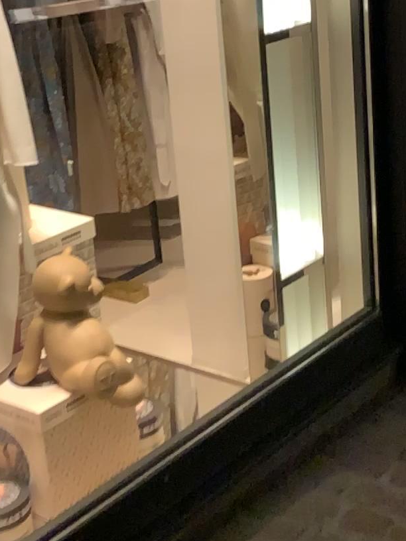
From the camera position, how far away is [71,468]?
8.56 ft

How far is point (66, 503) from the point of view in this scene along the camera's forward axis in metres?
2.58

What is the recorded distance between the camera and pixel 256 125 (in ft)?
10.7

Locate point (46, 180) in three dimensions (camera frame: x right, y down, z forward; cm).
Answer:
(-50, -29, 342)

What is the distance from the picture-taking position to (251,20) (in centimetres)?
330

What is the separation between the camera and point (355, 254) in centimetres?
292

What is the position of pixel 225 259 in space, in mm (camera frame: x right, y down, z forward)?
(74, -35, 3373)

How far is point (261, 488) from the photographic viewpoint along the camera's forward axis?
251 centimetres

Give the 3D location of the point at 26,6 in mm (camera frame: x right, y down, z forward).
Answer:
(-593, -891, 3542)

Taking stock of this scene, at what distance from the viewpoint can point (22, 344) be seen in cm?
266

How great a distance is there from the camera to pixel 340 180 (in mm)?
2882

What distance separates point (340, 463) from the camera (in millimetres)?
2606
